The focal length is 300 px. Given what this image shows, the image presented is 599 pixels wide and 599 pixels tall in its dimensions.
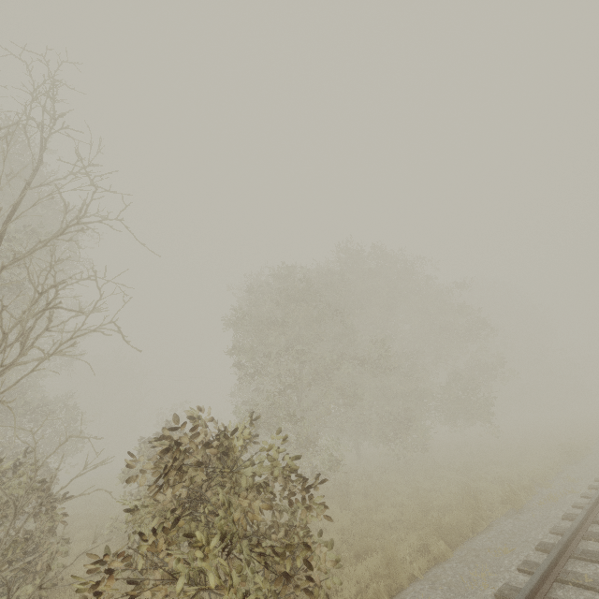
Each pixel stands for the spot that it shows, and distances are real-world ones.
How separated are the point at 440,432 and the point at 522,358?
1524 cm

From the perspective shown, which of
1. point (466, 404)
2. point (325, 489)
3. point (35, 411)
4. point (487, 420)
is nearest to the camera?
point (325, 489)

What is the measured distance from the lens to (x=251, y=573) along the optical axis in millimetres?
3348

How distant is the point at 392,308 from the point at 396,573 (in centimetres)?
1685

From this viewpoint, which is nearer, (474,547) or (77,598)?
(77,598)

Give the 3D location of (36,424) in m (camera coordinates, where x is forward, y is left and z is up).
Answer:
(13.96, 12.24, -5.82)

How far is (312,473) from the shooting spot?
39.3ft

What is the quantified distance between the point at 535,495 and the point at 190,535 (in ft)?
36.2

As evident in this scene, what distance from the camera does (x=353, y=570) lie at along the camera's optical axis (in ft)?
20.2

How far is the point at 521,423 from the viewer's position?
29688 millimetres

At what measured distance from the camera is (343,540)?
7.42 metres

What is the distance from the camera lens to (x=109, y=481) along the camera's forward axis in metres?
23.4

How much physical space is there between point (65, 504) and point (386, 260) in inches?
963

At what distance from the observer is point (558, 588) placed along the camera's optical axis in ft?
15.1

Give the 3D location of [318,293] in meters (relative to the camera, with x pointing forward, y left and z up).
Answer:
(14.91, -0.95, 0.30)

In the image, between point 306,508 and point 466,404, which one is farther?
point 466,404

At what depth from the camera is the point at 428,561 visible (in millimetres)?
6535

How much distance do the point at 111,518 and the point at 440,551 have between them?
10.2m

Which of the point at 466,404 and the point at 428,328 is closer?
the point at 466,404

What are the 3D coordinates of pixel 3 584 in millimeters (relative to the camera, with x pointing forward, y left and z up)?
(6242, 6174, -5940)

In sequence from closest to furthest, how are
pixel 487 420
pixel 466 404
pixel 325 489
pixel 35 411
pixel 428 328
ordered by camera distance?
1. pixel 325 489
2. pixel 35 411
3. pixel 487 420
4. pixel 466 404
5. pixel 428 328
